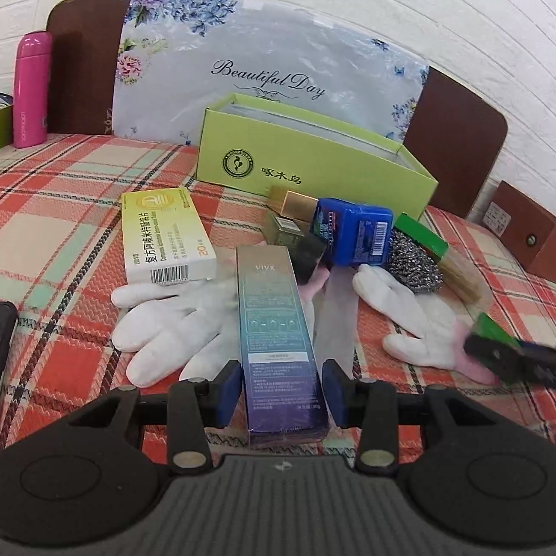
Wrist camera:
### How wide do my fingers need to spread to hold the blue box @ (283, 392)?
about 3.2 cm

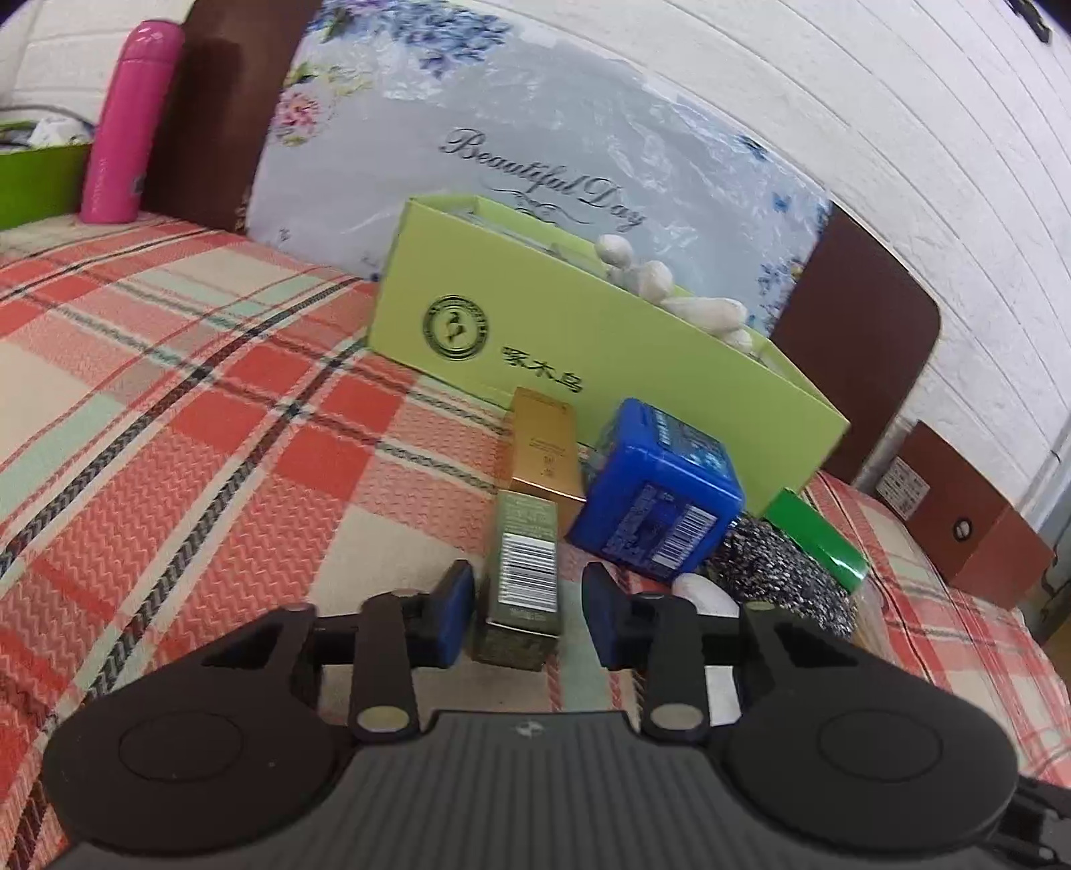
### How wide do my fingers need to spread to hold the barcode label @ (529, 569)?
about 1.6 cm

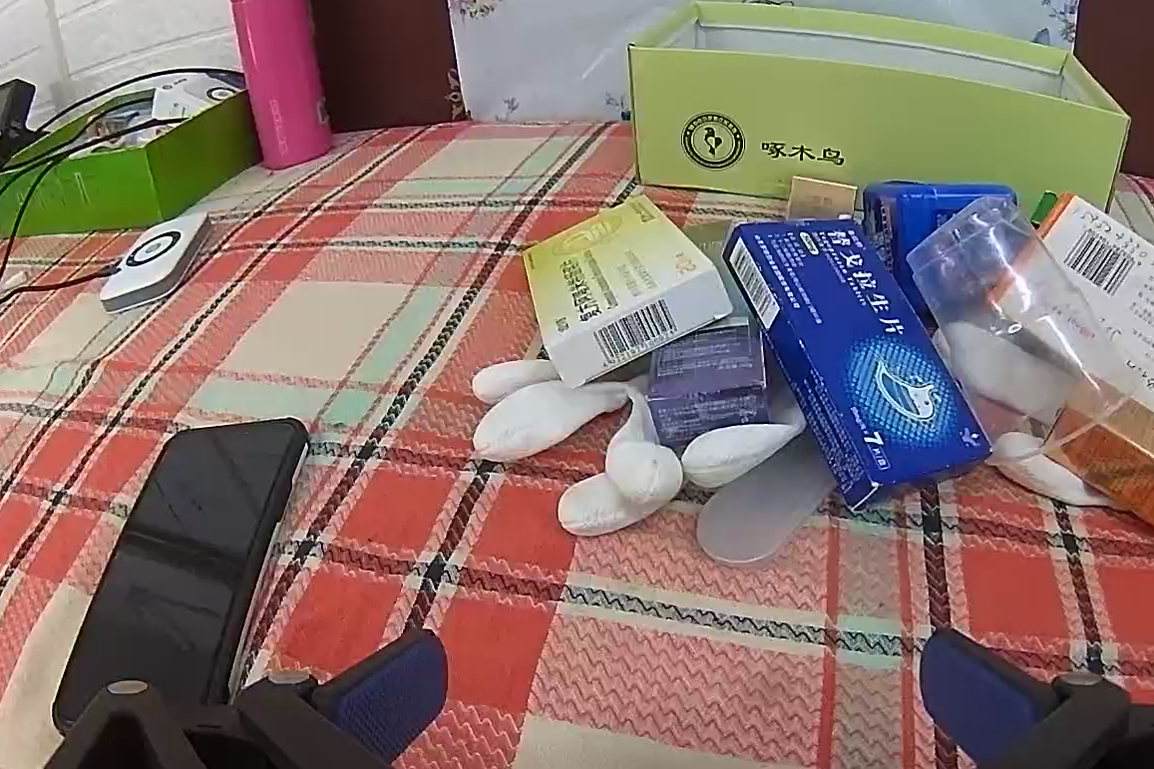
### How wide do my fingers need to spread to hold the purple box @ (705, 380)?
about 4.0 cm

